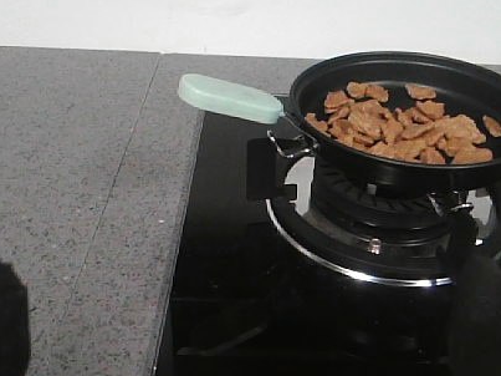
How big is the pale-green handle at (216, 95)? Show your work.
Real size ≈ 6.4 cm
Edge pixels: (178, 86), (283, 112)
Size in the image = sqrt((283 - 178)^2 + (112 - 86)^2) = 108 px
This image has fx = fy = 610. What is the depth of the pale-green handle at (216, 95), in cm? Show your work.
Distance from the camera = focal length * real size / size in the image = 610 * 6.4 / 108 = 36.1 cm
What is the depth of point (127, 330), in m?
0.358
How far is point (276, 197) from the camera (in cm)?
43.2
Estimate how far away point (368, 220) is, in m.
0.400
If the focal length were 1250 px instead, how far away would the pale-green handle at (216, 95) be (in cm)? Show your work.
Distance from the camera = focal length * real size / size in the image = 1250 * 6.4 / 108 = 74.1 cm
